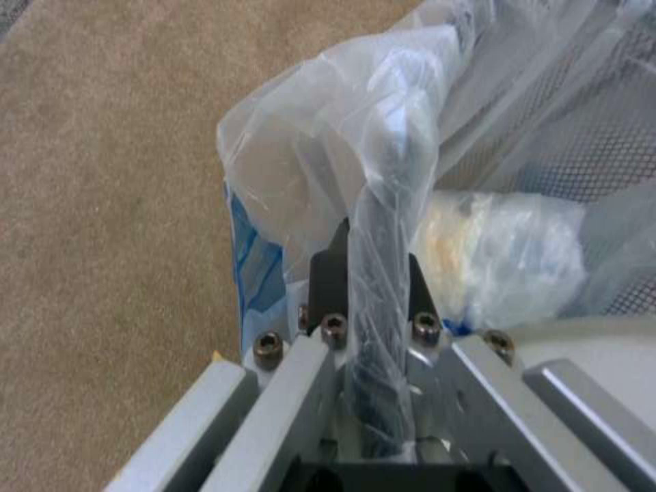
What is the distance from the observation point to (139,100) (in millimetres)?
413

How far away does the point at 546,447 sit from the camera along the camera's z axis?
0.062 m

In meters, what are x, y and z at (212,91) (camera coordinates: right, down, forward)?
(-0.159, -0.163, 0.456)

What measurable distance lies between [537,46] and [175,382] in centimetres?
36.9

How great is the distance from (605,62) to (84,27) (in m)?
0.524

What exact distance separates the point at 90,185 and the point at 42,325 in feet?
0.397

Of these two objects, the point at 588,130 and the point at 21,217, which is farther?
the point at 21,217

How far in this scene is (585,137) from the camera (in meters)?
0.184

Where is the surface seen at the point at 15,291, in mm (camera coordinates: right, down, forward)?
(-303, 31, 319)

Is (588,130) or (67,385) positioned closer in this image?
(588,130)

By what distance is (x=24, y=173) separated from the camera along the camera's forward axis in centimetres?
34.9

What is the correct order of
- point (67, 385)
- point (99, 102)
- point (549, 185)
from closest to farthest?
point (549, 185)
point (67, 385)
point (99, 102)

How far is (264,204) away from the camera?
174 millimetres

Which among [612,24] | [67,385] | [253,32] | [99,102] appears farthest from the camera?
[253,32]

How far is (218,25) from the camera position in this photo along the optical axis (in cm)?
48.6

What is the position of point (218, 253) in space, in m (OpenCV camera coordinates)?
(-0.133, 0.004, 0.406)

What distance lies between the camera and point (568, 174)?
197mm

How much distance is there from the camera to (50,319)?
1.060 ft

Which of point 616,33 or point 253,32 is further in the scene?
point 253,32

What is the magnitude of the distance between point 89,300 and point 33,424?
0.092 meters

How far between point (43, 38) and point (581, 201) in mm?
554

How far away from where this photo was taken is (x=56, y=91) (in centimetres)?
38.1

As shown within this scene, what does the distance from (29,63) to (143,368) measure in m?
0.298
